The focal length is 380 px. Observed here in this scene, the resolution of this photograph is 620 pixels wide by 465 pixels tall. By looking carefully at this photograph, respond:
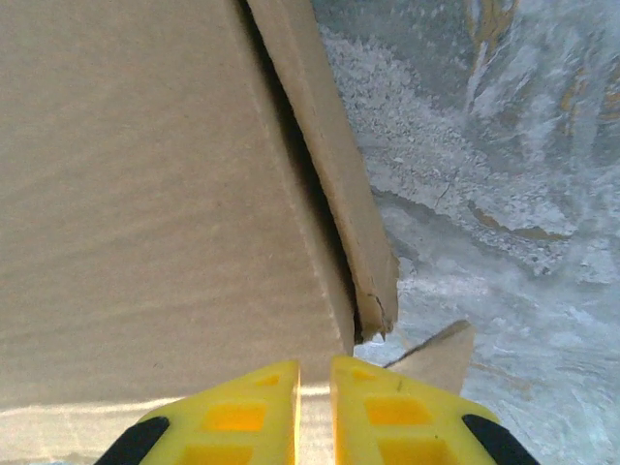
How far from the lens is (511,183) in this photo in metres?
0.142

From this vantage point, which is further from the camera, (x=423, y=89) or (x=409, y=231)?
(x=409, y=231)

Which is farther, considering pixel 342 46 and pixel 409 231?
pixel 409 231

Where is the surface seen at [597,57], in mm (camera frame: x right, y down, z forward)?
(91, -56, 120)

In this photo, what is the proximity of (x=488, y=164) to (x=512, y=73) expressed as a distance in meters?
0.032

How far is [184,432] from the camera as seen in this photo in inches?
2.37

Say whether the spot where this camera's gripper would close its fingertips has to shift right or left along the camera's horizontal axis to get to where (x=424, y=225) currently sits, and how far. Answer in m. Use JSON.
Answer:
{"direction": "right", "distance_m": 0.046}

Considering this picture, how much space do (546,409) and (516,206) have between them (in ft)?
0.351

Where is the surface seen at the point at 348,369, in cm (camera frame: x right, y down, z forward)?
(0.8, 3.0, 8.2)

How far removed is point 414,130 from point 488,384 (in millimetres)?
129

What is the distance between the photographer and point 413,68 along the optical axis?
0.442ft

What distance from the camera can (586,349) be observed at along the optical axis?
0.162 metres

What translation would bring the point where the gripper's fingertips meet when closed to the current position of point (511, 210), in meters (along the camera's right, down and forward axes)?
(0.077, -0.044, 0.053)

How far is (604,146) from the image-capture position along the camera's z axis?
0.129 metres

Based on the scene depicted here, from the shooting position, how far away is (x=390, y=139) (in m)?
0.147

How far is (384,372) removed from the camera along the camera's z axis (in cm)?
8.1

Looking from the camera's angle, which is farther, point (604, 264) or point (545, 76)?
point (604, 264)

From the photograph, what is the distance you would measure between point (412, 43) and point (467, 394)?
16.5 centimetres

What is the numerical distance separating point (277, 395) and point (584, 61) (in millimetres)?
137

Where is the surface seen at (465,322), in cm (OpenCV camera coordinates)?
(7.0, 4.1, 17.2)

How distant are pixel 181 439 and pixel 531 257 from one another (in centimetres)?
14.5

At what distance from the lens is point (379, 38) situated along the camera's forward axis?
0.439 ft

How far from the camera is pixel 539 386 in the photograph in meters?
0.176

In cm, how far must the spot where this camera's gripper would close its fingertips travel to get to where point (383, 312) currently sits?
4.2

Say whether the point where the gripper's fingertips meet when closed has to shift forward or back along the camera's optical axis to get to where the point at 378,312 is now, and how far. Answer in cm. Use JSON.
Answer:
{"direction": "forward", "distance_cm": 3.2}
